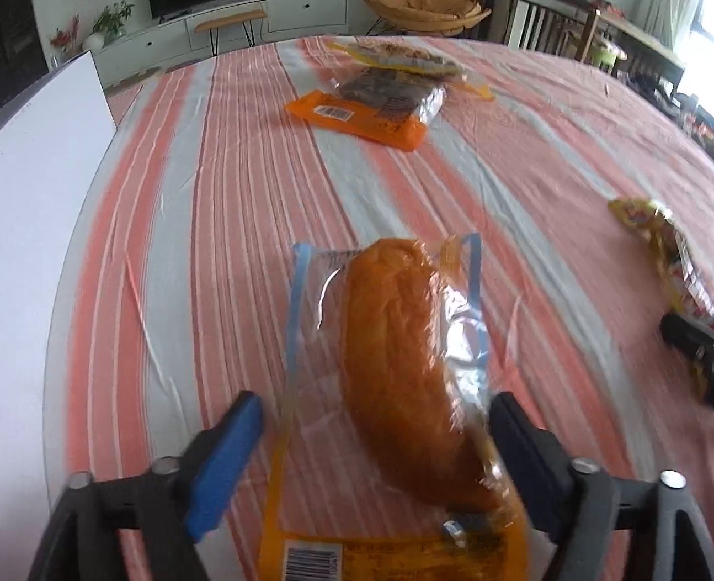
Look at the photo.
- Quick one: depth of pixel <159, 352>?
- Estimated at 13.1 cm.
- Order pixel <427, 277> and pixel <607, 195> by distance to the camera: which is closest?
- Pixel <427, 277> is nearer the lens.
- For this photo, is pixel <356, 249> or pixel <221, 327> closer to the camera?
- I'd say pixel <221, 327>.
